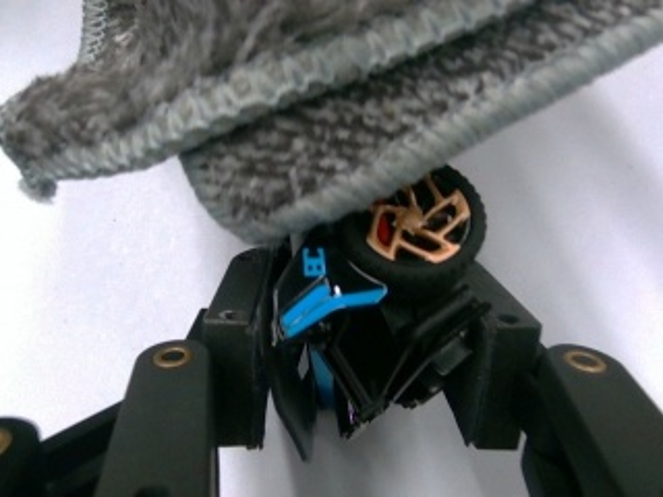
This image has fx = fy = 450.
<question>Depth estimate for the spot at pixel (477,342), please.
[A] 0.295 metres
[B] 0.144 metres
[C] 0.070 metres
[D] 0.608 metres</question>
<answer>[C]</answer>
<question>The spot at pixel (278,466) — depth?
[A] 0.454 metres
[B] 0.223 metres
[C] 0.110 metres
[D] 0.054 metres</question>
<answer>[C]</answer>
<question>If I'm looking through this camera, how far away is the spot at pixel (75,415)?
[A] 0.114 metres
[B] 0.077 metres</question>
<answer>[A]</answer>
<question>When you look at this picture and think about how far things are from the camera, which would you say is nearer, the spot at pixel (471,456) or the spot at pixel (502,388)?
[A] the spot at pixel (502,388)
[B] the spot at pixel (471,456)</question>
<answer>[A]</answer>
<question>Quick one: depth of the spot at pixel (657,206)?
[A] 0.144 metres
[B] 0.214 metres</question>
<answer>[A]</answer>
